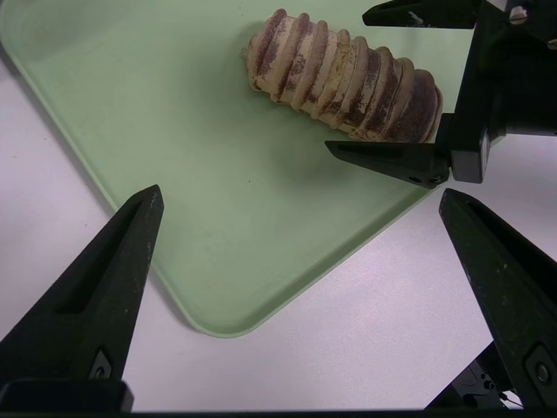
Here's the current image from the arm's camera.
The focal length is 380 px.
- From the camera, how far is the spot at (102, 19)? Report lengths in cm. No need to be exact.
- roughly 26 cm
- Between the spot at (224, 212) and the spot at (473, 186), how much farther out is the latter? Report lengths in cm. No need to be exact.
- roughly 7 cm
- I wonder if the spot at (384, 352) is further away from the camera than the spot at (489, 164).
- nope
- Tell me: the spot at (211, 169) or the spot at (83, 320), which is nearer the camera?
- the spot at (83, 320)
- Estimate the real-world distance between the spot at (102, 19) and the spot at (384, 352). Report lengths in cm. No need to be exact.
- roughly 32 cm
